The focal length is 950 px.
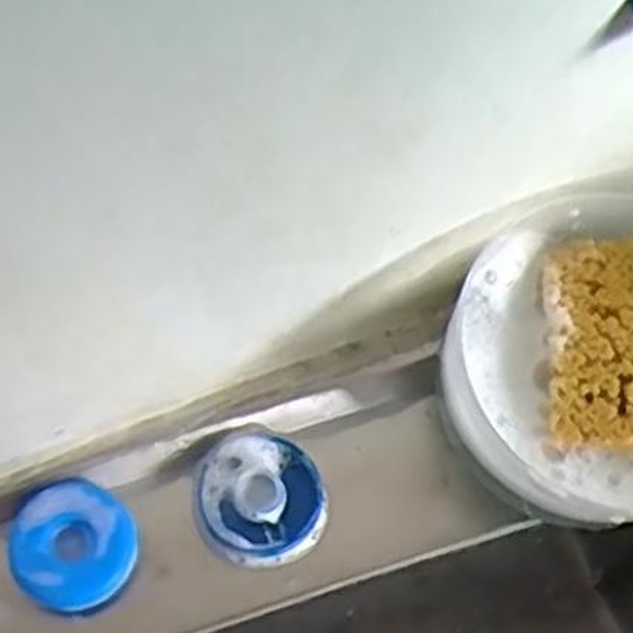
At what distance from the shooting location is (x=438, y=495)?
0.45 meters

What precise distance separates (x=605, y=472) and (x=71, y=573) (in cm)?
23.7

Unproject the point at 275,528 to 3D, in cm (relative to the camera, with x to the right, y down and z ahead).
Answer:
(-1.9, 9.8, 43.0)

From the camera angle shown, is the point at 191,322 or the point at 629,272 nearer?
the point at 191,322

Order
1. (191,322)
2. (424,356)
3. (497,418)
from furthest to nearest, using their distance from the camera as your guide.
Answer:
(424,356), (497,418), (191,322)

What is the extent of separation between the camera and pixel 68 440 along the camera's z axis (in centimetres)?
42.3

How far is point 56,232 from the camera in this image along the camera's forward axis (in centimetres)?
29.9

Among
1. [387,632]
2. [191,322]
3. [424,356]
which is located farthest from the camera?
[387,632]

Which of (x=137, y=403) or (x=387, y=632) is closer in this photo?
(x=137, y=403)

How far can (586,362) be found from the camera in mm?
419

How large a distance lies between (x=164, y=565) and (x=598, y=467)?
19.7cm

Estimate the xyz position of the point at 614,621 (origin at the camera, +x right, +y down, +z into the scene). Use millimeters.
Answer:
(238, 244, 754)

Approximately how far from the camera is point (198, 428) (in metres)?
0.45

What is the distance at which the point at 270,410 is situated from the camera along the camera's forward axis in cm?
45.5

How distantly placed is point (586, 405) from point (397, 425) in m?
0.09

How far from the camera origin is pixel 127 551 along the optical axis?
41.2cm

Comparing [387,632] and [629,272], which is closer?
[629,272]

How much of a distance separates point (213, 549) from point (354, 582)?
6.7cm

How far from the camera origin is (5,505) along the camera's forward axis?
428 mm

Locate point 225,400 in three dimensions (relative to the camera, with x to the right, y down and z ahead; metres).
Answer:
(-0.044, 0.040, 0.449)

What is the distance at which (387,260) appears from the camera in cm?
41.5

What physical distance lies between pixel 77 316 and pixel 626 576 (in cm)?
55.9

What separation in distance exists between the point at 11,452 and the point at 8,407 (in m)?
0.04
